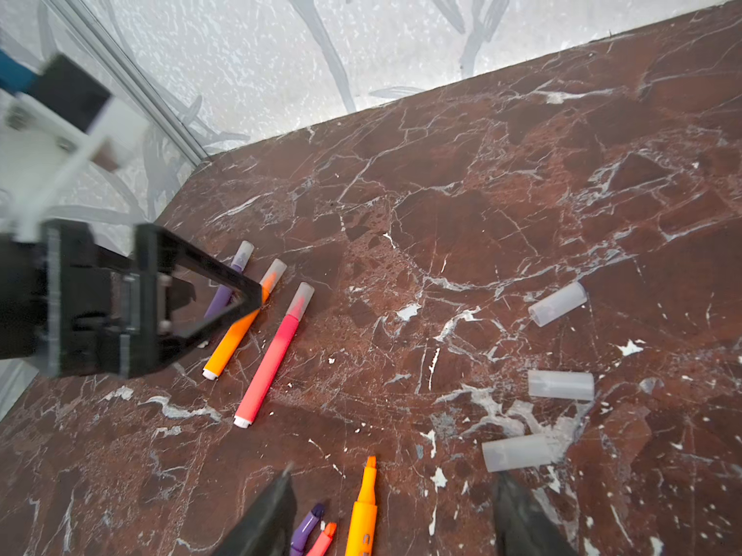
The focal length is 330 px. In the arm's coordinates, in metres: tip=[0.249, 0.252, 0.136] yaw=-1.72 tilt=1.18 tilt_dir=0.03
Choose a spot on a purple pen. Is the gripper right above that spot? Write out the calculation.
Purple pen: pixel (300, 536)
Where the gripper would land: (478, 534)
Error right in the picture ≈ -0.013 m
Error up in the picture ≈ -0.013 m
Picture right, in the arm's axes = (cos(yaw), sin(yaw)) = (cos(-1.72), sin(-1.72)) = (-0.149, -0.989)
Picture up, in the arm's axes = (-sin(yaw), cos(yaw)) = (0.989, -0.149)
Move = error right × picture right + error up × picture up = -0.013 × (-0.149, -0.989) + (-0.013) × (0.989, -0.149) = (-0.011, 0.015) m
Goal = tip + move = (0.249, 0.252) + (-0.011, 0.015) = (0.238, 0.267) m
Distance to move = √((-0.011)² + 0.015²) = 0.019 m
Lined up (within 0.02 m)? 0.019 < 0.02, so yes
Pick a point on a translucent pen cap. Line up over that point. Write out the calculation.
Translucent pen cap: pixel (303, 295)
Where the gripper would land: (478, 534)
Error right in the picture ≈ -0.140 m
Error up in the picture ≈ 0.188 m
Picture right, in the arm's axes = (cos(yaw), sin(yaw)) = (cos(-1.72), sin(-1.72)) = (-0.149, -0.989)
Picture up, in the arm's axes = (-sin(yaw), cos(yaw)) = (0.989, -0.149)
Move = error right × picture right + error up × picture up = -0.140 × (-0.149, -0.989) + 0.188 × (0.989, -0.149) = (0.207, 0.110) m
Goal = tip + move = (0.249, 0.252) + (0.207, 0.110) = (0.456, 0.362) m
Distance to move = √(0.207² + 0.110²) = 0.234 m
Lined up already (within 0.02 m)? 0.234 ≥ 0.02, so no
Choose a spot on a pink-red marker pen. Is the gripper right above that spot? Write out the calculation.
Pink-red marker pen: pixel (248, 410)
Where the gripper would land: (478, 534)
Error right in the picture ≈ -0.175 m
Error up in the picture ≈ 0.085 m
Picture right, in the arm's axes = (cos(yaw), sin(yaw)) = (cos(-1.72), sin(-1.72)) = (-0.149, -0.989)
Picture up, in the arm's axes = (-sin(yaw), cos(yaw)) = (0.989, -0.149)
Move = error right × picture right + error up × picture up = -0.175 × (-0.149, -0.989) + 0.085 × (0.989, -0.149) = (0.110, 0.160) m
Goal = tip + move = (0.249, 0.252) + (0.110, 0.160) = (0.359, 0.412) m
Distance to move = √(0.110² + 0.160²) = 0.194 m
Lined up (within 0.02 m)? 0.194 ≥ 0.02, so no
